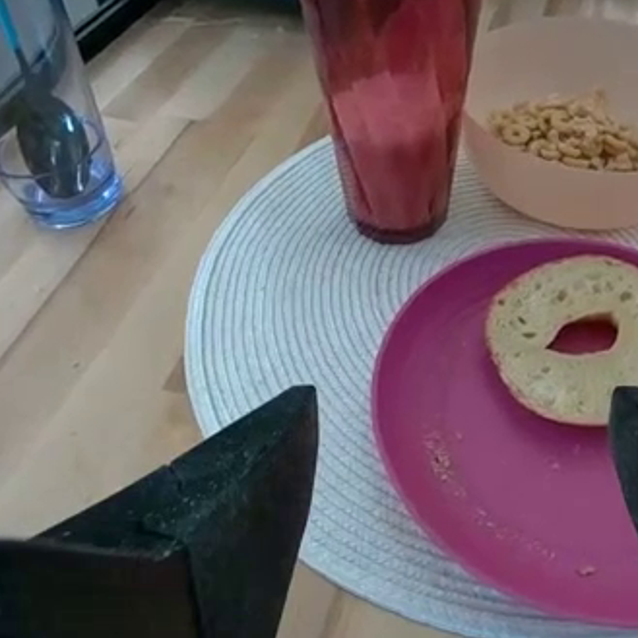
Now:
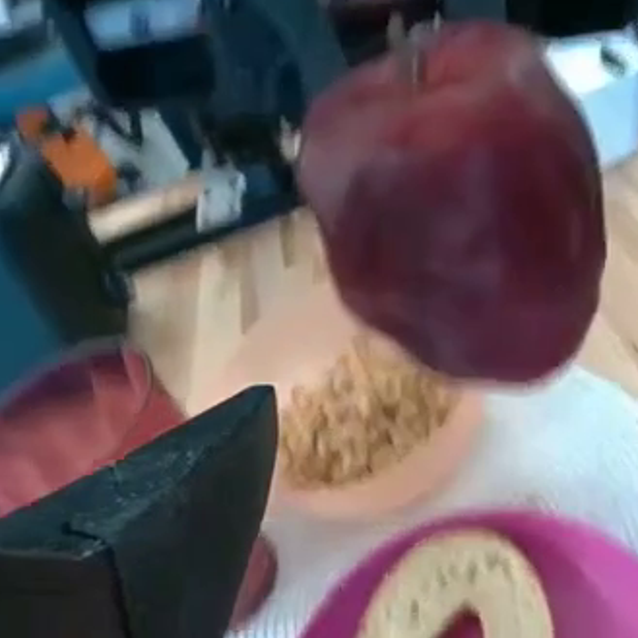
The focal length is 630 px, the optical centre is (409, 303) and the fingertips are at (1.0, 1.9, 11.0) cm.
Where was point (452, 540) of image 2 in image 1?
[618, 268]
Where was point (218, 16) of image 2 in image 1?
out of view
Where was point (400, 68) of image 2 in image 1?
out of view
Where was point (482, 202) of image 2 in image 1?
out of view
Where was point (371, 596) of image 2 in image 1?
[527, 270]
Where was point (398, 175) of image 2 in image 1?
out of view
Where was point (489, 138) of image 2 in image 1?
out of view
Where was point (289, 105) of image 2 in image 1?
out of view
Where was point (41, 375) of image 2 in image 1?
out of view
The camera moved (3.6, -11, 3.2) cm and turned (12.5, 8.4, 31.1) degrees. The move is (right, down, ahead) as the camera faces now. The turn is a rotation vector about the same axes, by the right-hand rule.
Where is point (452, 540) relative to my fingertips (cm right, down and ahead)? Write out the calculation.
Match in image 1: (618, 268)
Lens distortion: small
With the camera's turn undone = (618, 268) rotated by (-12.5, -8.4, -31.1) degrees = (513, 323)
Parallax in y = 323 - 540 = -217 px
Pixels from centre = 323 - 303 = 20 px
Depth = (focal length · move down - pixels from centre · move ahead) / parallax = (630 · (-11) - 20 · 3.2) / (-217) = (-6930 - 64) / (-217) = -6994 / (-217) = 32.2 cm
Right of the camera = (x - centre x) · depth / focal length = (452 - 409) · 32.2 / 630 = 2.2 cm
Down from the camera = (y - centre y) · depth / focal length = (540 - 303) · 32.2 / 630 = 12.1 cm
Offset = (right, down, depth) - fingertips = (2.2, 12.1, 32.2) - (1.0, 1.9, 11.0) = (1.2, 10.2, 21.2) cm
Would closing now pinch that exact spot? no
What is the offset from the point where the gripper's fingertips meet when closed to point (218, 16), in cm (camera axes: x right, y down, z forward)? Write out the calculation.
Match in image 1: out of view, so can't triangulate
Depth ≈ 17.6 cm
Right of the camera = (x - centre x) · depth / focal length = (218 - 409) · 17.6 / 630 = -5.3 cm
Down from the camera = (y - centre y) · depth / focal length = (16 - 303) · 17.6 / 630 = -8.0 cm
Offset = (right, down, depth) - fingertips = (-5.3, -8.0, 17.6) - (1.0, 1.9, 11.0) = (-6.3, -9.9, 6.6) cm
Would closing now pinch that exact spot? no
